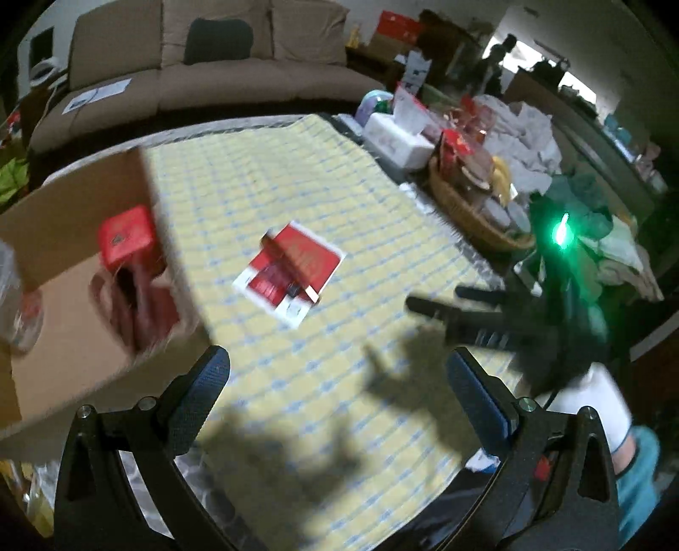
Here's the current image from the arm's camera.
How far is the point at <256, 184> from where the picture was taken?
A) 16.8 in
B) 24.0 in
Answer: A
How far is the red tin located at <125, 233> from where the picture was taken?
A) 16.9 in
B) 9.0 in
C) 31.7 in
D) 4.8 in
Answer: B
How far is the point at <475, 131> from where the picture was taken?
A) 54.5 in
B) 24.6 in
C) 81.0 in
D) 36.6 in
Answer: B
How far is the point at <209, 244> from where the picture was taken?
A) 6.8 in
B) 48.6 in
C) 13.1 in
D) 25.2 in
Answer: C
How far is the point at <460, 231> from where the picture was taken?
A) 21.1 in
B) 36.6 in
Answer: A
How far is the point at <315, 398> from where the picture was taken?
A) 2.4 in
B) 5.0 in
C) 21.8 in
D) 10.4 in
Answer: D
